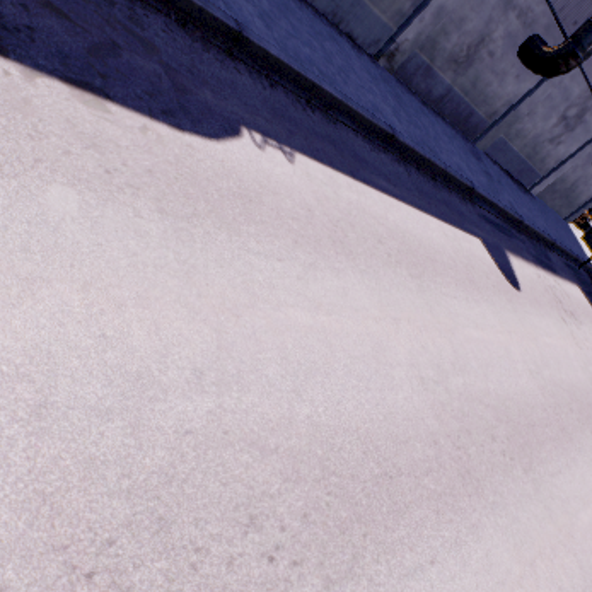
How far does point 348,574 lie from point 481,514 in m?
2.69

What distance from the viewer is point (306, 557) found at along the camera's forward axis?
4.04m

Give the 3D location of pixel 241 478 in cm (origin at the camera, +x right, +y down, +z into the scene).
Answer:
(-40, 142, 414)

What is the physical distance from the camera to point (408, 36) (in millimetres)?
17551

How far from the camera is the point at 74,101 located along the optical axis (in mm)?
5849

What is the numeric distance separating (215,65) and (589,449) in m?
10.1

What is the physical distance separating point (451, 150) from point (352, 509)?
15961 mm

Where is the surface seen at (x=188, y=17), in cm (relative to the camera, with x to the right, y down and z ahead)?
(-152, -410, 918)

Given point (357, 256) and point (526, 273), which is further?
point (526, 273)

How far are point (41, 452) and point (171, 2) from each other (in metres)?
7.73

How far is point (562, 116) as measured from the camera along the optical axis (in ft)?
82.8

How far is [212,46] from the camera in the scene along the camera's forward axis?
30.7 feet

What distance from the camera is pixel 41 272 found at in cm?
422

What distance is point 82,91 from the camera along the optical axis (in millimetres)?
6061

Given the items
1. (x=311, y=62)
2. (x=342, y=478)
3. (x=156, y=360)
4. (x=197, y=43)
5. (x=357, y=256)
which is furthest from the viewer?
(x=311, y=62)

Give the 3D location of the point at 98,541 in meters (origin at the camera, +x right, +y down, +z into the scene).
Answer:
(-1.12, 1.43, 3.18)

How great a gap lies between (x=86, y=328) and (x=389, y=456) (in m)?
3.24

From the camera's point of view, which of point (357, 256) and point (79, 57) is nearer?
point (79, 57)

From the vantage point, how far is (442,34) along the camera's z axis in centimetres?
1833

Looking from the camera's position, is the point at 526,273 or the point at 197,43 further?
the point at 526,273

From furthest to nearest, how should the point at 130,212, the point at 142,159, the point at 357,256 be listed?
the point at 357,256, the point at 142,159, the point at 130,212

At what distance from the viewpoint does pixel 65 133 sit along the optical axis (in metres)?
5.44

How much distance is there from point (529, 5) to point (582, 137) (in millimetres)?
11375
